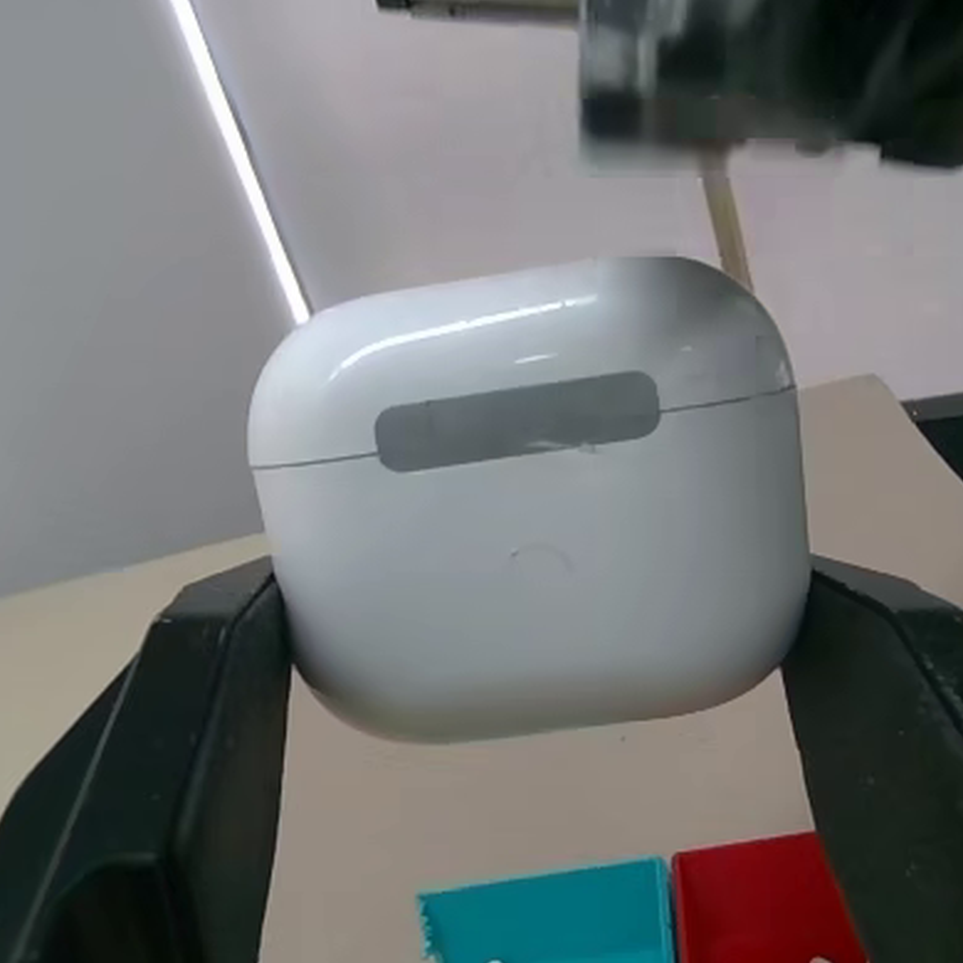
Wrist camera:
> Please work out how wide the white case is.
49 mm
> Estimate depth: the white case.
85 mm
